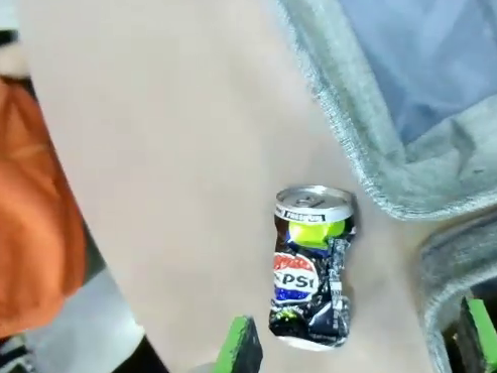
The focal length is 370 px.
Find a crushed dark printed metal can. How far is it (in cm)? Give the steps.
Pixel: (313, 265)
Opposite edges: (309, 349), (317, 185)
Span in the image = sqrt((317 - 309)**2 + (349 - 185)**2) = 164 px
Actual span ~ 12.7 cm
Depth = focal length * actual span / span in the image = 370 * 12.7 / 164 = 28.7 cm
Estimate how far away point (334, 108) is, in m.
0.162
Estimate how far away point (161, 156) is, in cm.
31.9
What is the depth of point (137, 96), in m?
0.307
